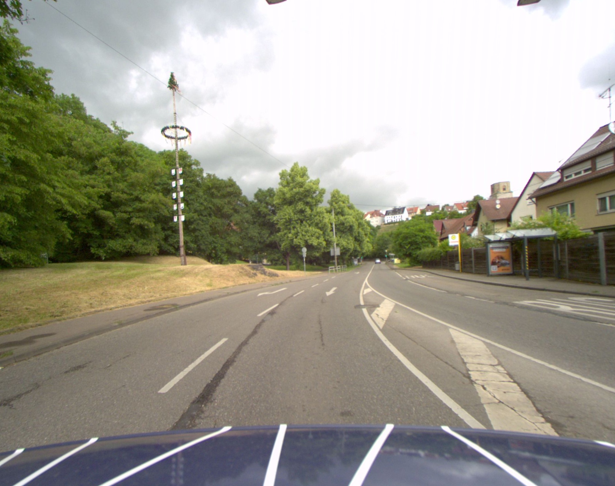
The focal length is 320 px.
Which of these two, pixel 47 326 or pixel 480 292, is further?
pixel 480 292

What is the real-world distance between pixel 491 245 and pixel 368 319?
16.2 metres

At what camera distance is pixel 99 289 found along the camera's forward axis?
14223mm

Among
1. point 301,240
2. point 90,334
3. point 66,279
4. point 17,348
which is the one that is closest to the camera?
point 17,348

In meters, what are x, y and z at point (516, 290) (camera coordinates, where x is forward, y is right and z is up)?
(15.01, 9.45, -2.22)

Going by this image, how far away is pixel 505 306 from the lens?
37.4 feet

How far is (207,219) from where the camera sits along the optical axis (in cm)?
4699

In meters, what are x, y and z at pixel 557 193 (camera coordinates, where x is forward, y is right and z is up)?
(29.04, 21.08, 4.06)

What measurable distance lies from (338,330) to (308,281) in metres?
20.7

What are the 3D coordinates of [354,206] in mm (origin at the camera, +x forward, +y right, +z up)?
(70454, 9839, 7782)

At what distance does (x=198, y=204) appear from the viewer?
4479cm

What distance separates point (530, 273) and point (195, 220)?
37.2m

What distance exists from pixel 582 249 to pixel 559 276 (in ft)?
8.40

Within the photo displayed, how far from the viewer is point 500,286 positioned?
1655 cm

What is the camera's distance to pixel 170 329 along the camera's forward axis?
816 cm

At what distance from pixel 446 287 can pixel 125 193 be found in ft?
126

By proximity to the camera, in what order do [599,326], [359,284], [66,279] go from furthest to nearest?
[359,284] → [66,279] → [599,326]

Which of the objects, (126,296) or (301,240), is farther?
(301,240)

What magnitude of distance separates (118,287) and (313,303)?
10.2 meters

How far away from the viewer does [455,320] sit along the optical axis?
8.75m

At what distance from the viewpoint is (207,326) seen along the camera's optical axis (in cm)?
855

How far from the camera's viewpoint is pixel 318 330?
7.71 meters

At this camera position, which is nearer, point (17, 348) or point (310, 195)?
point (17, 348)
